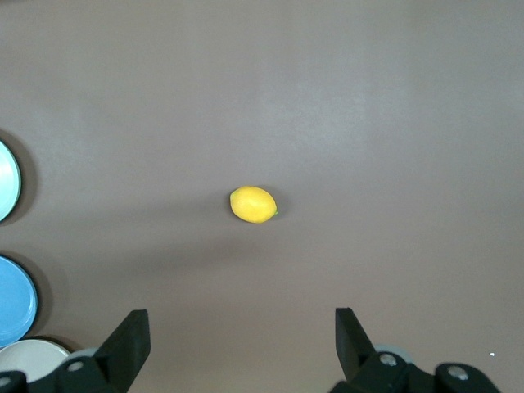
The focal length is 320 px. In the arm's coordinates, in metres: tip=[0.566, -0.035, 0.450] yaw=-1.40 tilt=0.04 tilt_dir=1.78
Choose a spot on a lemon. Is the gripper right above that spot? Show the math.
Lemon: at (254, 205)
Where the gripper would land: (264, 205)
Offset right in the picture ≈ -0.017 m
Offset up in the picture ≈ 0.001 m
Picture right, in the arm's axes = (cos(yaw), sin(yaw)) = (cos(-1.40), sin(-1.40)) = (0.170, -0.985)
Picture up, in the arm's axes = (-sin(yaw), cos(yaw)) = (0.985, 0.170)
Move = offset right · picture right + offset up · picture up = -0.017 · (0.170, -0.985) + 0.001 · (0.985, 0.170) = (-0.002, 0.017) m
New position = tip + move = (0.566, -0.035) + (-0.002, 0.017) = (0.564, -0.018) m
Length of the move = √((-0.002)² + 0.017²) = 0.017 m
Lined up (within 0.02 m)? 0.017 < 0.02, so yes
